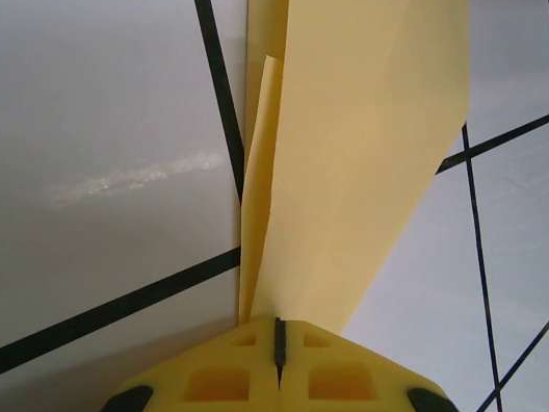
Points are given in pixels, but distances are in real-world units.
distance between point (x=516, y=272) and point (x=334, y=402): 16cm
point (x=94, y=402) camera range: 7cm
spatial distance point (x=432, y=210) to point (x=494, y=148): 5cm
